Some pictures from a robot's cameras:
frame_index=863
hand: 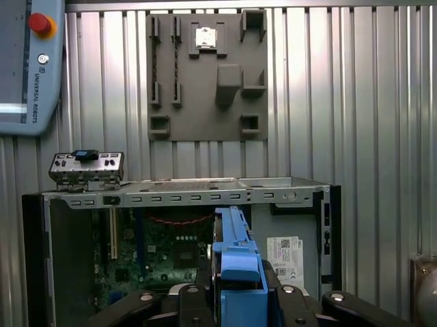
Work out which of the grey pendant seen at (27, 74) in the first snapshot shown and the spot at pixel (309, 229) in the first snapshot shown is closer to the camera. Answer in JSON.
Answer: {"estimate": "spot at pixel (309, 229) in the first snapshot shown"}
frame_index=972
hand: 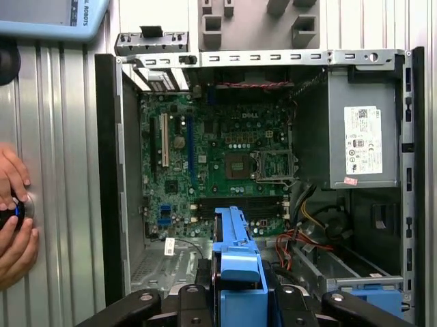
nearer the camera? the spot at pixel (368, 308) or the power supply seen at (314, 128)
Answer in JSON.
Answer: {"estimate": "spot at pixel (368, 308)"}
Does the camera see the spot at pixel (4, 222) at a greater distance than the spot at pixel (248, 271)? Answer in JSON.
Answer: {"estimate": true}
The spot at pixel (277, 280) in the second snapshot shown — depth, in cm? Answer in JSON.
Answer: {"estimate_cm": 12.3}
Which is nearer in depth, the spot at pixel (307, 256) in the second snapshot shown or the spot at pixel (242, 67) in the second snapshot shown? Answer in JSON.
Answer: {"estimate": "spot at pixel (242, 67) in the second snapshot shown"}
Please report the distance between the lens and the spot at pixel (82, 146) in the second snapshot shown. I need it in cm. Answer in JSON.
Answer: {"estimate_cm": 46.4}
